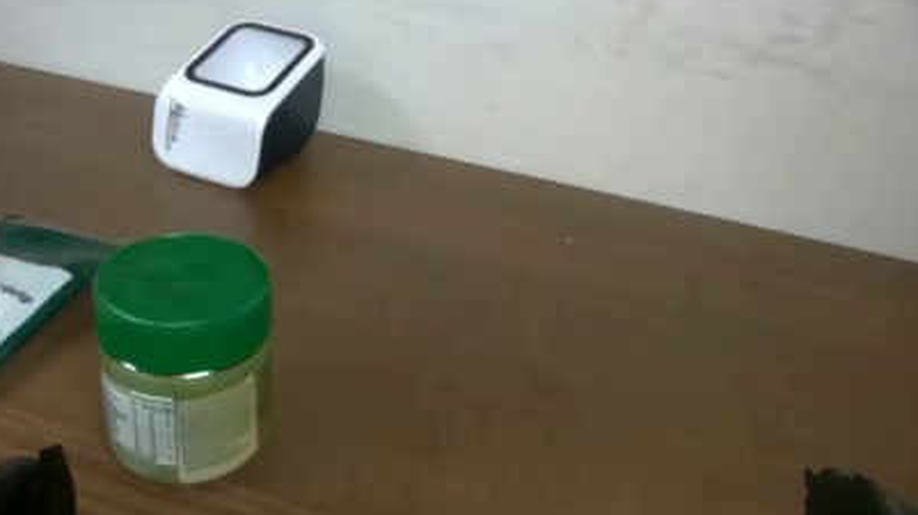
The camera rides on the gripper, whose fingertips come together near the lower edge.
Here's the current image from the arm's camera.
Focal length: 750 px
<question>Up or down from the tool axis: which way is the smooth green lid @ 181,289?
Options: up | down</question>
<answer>down</answer>
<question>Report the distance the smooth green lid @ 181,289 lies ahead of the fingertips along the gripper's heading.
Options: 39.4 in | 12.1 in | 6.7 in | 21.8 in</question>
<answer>6.7 in</answer>
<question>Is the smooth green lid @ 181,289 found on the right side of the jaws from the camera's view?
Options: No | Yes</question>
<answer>No</answer>
